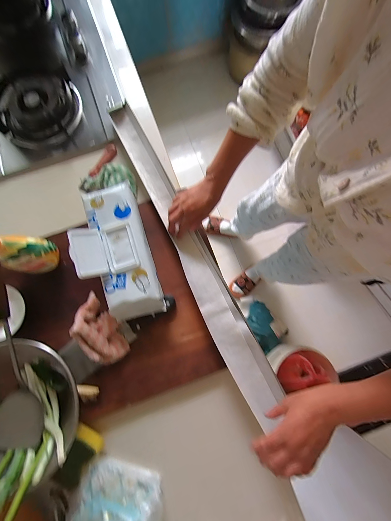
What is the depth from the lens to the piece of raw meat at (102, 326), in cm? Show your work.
Edge pixels: (79, 308), (120, 360)
Real span across the view ~ 14.1 cm
Span in the image = sqrt((120 - 79)**2 + (360 - 308)**2) = 66 px
Focal length ~ 230 px
Distance = focal length * real span / span in the image = 230 * 14.1 / 66 = 49.1 cm
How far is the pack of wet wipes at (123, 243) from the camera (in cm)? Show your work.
Edge pixels: (92, 191), (130, 320)
Real span across the view ~ 27.9 cm
Span in the image = sqrt((130 - 92)**2 + (320 - 191)**2) = 134 px
Distance = focal length * real span / span in the image = 230 * 27.9 / 134 = 47.9 cm
